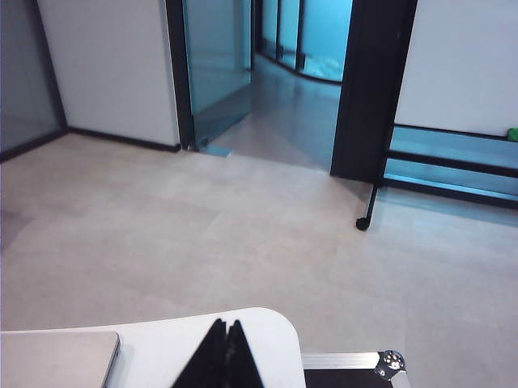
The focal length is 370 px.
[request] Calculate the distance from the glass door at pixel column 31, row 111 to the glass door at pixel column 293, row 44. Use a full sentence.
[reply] Going straight from the glass door at pixel column 31, row 111 to the glass door at pixel column 293, row 44 covers 122.7in.
